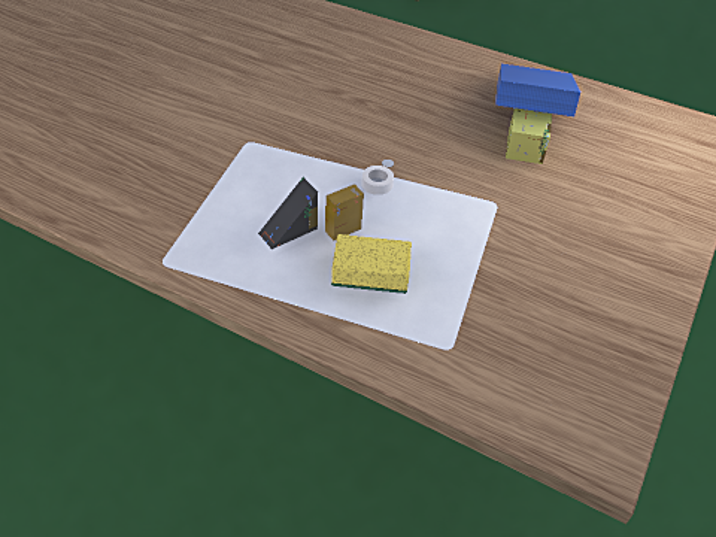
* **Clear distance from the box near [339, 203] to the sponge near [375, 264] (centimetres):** 2
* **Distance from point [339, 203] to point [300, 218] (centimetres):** 7
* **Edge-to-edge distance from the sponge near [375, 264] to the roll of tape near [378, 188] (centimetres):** 14
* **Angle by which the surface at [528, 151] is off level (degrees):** 90
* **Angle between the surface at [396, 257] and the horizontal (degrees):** 0
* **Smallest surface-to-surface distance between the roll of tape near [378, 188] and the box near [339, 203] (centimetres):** 7
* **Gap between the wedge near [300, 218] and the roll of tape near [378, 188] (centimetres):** 12
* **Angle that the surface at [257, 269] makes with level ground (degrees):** 0
